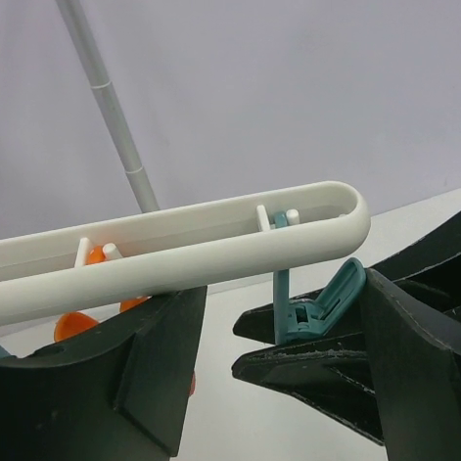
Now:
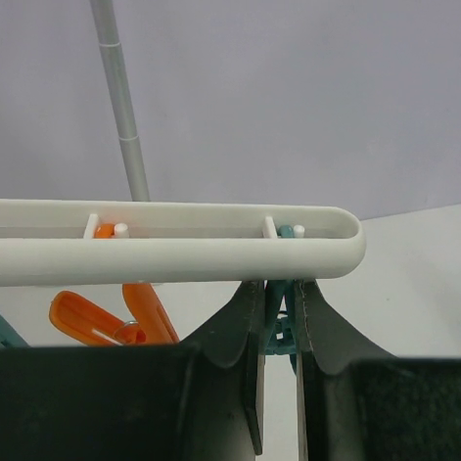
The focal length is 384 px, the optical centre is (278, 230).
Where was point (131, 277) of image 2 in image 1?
moved
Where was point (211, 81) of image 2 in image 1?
[207, 101]
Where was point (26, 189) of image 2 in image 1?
hidden
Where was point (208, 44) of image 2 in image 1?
[198, 66]
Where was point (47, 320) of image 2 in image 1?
hidden
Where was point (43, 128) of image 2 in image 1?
[55, 174]
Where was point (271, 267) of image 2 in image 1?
moved
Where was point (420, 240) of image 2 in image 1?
hidden
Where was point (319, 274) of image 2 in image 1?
moved
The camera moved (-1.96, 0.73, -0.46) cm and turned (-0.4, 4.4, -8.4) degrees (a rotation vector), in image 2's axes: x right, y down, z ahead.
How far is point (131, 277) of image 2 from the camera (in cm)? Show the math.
In image 1: it moved, so can't triangulate
Depth ≈ 10.0 cm
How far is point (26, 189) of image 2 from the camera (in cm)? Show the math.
In image 1: hidden, so can't triangulate
Depth ≈ 51.3 cm
